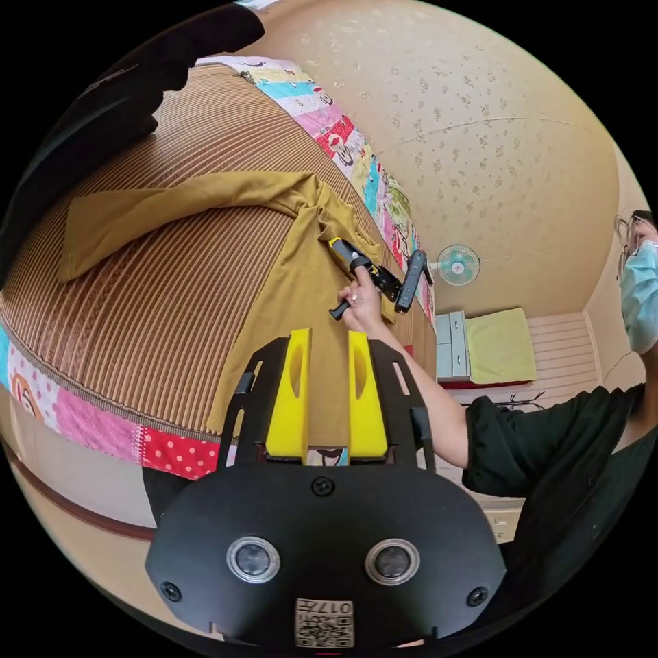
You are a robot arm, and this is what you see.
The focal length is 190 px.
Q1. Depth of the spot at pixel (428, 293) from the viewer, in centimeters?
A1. Approximately 200.8 cm.

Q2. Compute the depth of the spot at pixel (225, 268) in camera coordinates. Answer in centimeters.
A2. Approximately 36.2 cm.

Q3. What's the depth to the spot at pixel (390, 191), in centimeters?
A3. Approximately 140.8 cm.

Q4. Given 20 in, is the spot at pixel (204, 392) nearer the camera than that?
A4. Yes.

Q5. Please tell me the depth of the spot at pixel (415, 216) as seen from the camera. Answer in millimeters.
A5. Approximately 1859 mm.

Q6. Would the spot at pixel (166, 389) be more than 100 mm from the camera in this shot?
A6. Yes.

